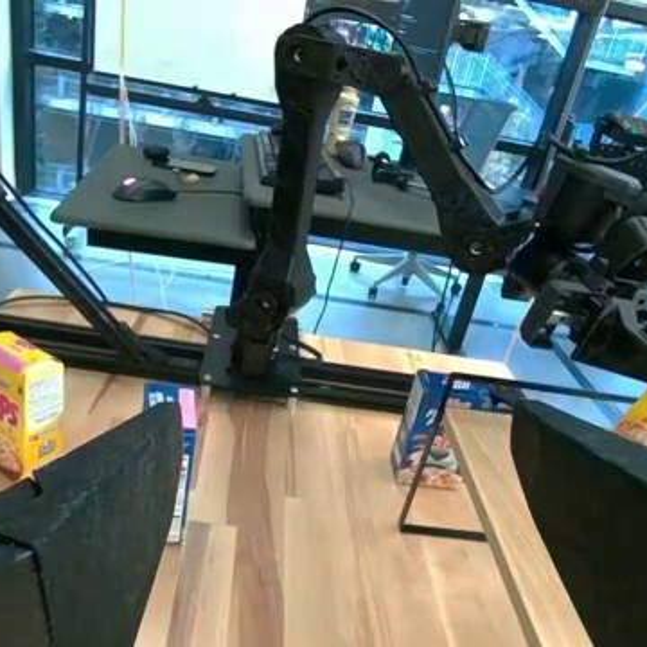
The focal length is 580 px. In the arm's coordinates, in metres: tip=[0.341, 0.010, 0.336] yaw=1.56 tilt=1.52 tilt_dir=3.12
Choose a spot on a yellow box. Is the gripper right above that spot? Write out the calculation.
Yellow box: at (18, 374)
Where the gripper would land: below the picture
Offset right in the picture ≈ -0.206 m
Offset up in the picture ≈ 0.331 m
Picture right, in the arm's axes = (cos(yaw), sin(yaw)) = (cos(1.56), sin(1.56)) = (0.011, 1.000)
Picture up, in the arm's axes = (-sin(yaw), cos(yaw)) = (-1.000, 0.011)
Move = offset right × picture right + offset up × picture up = -0.206 × (0.011, 1.000) + 0.331 × (-1.000, 0.011) = (-0.333, -0.202) m
New position = tip + move = (0.341, 0.010) + (-0.333, -0.202) = (0.008, -0.192) m
Distance to move = √((-0.333)² + (-0.202)²) = 0.389 m
Lined up (within 0.02 m)? 0.389 ≥ 0.02, so no
